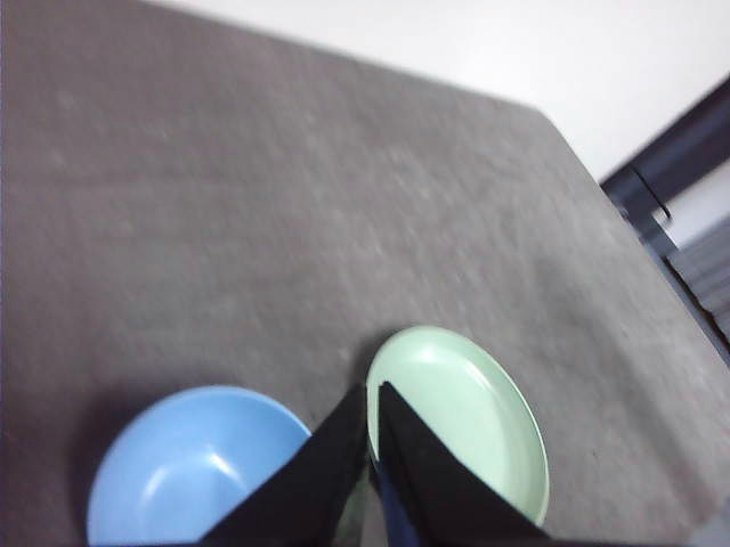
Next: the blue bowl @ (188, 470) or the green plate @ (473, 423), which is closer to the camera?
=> blue bowl
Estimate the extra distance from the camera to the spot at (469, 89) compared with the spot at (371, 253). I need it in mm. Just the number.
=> 411
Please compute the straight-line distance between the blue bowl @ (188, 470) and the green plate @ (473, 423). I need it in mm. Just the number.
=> 260
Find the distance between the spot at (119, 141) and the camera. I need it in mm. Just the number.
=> 454
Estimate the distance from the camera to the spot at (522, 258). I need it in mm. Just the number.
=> 730
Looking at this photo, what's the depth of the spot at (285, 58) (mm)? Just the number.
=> 682
